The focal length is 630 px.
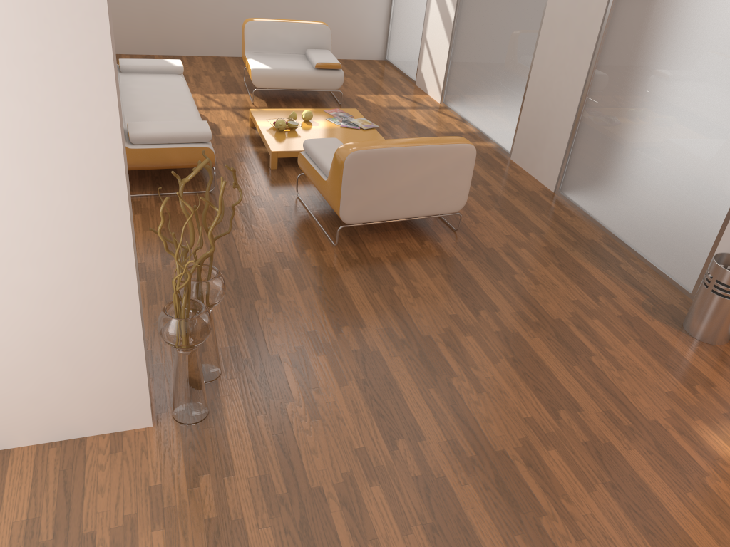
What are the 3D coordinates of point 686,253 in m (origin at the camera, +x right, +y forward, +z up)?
(1.98, 3.89, 0.13)

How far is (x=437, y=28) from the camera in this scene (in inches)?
266

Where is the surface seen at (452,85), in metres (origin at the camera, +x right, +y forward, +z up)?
(0.91, 6.59, 1.96)

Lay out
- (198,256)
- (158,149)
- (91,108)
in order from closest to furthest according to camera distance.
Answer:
(91,108), (198,256), (158,149)

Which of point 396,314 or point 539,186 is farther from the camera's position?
point 539,186

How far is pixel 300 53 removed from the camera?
658cm

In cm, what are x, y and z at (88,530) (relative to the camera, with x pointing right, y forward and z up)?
(-95, 216, -88)

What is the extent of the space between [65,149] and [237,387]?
52.0 inches

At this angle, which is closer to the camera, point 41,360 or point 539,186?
point 41,360

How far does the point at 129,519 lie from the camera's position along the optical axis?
87.1 inches

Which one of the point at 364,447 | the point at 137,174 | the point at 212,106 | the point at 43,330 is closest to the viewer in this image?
the point at 43,330

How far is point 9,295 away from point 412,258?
7.81 feet

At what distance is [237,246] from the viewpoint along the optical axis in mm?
3861

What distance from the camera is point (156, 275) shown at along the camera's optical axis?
3.51 meters

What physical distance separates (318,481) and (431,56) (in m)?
5.60

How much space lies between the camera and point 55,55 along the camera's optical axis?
1757 millimetres

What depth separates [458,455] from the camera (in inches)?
103

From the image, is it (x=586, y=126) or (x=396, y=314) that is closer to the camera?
(x=396, y=314)

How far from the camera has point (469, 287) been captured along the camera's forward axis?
3.74 metres

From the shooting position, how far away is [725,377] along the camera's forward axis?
10.7 feet

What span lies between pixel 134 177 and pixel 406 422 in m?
2.89

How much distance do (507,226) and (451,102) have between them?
2.61 meters

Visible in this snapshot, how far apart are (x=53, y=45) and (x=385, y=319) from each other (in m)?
2.09
